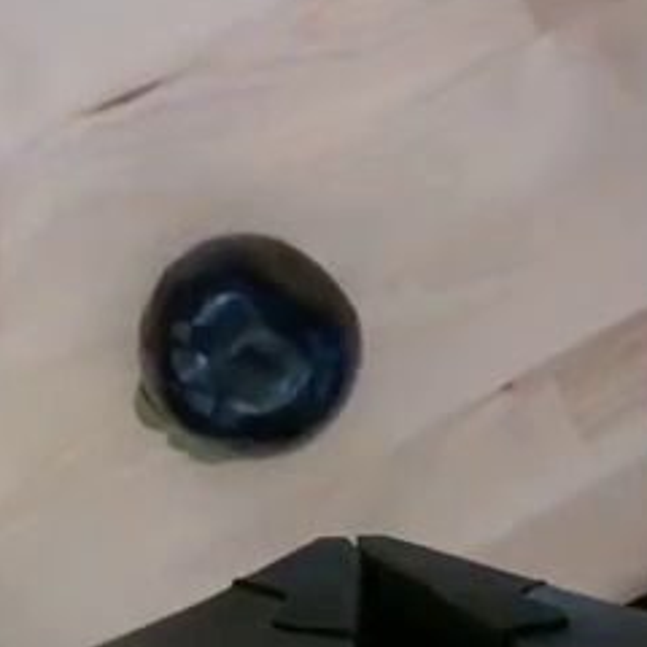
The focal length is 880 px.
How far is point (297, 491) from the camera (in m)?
0.29
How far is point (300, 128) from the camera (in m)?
0.27
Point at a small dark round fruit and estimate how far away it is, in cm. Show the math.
Location: (249, 327)
Opposite edges: (152, 298), (347, 396)
Size in pixels = √((347 - 152)² + (396 - 298)²) = 218 px
True size ≈ 5.9 cm
Distance from the camera = focal length × true size / size in pixels = 880 × 5.9 / 218 = 23.8 cm
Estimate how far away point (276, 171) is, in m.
0.27
